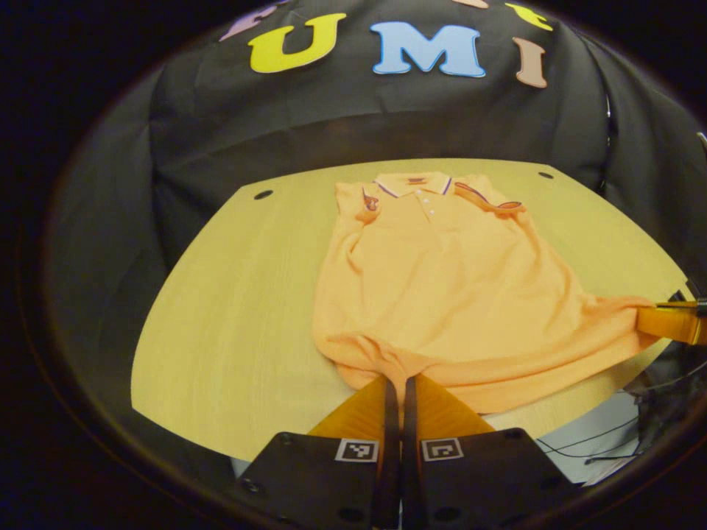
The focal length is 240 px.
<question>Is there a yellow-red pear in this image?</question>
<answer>No.</answer>
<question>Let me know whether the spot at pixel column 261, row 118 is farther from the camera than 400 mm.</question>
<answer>Yes.</answer>
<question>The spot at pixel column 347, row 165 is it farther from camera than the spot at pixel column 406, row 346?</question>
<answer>Yes.</answer>
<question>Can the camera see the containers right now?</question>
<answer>No.</answer>
